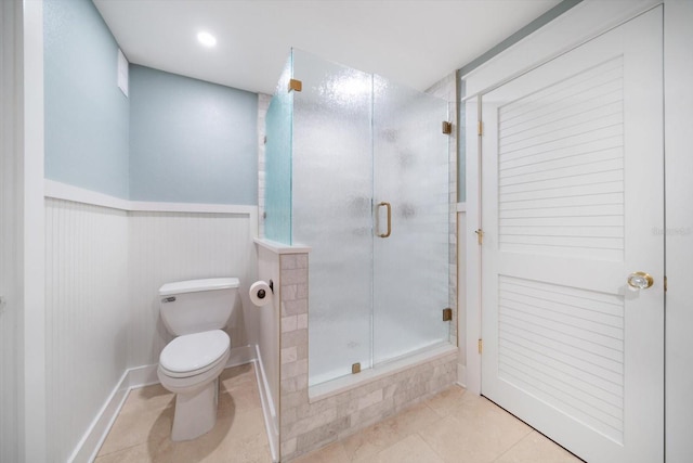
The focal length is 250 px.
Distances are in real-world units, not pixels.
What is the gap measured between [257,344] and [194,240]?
101 centimetres

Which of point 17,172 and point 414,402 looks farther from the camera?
point 414,402

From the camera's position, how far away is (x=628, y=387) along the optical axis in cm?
113

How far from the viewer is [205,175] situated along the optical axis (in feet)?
6.74

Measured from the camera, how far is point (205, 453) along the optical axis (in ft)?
4.27

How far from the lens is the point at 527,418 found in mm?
1483

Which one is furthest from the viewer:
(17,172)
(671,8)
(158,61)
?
(158,61)

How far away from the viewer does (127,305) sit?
5.95 feet

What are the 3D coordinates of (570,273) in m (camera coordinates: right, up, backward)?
(1.16, -0.22, -1.31)

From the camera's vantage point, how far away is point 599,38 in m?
1.20

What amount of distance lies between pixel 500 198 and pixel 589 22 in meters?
0.91

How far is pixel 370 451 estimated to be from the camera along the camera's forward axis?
1305 millimetres

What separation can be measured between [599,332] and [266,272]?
179cm

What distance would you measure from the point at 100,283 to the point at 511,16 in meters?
2.77

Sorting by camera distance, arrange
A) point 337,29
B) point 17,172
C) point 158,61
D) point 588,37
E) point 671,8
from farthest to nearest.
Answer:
1. point 158,61
2. point 337,29
3. point 588,37
4. point 671,8
5. point 17,172

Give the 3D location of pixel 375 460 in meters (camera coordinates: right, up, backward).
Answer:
(0.14, -1.13, -1.26)

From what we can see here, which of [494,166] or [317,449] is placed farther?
[494,166]

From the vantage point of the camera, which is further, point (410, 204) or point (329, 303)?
point (410, 204)

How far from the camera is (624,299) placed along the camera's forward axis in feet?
3.75

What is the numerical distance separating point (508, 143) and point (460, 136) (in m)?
0.37

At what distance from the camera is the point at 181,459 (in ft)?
4.17

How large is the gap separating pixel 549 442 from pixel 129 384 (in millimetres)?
2679

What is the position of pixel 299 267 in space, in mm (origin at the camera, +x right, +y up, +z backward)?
(-235, -178, -1262)
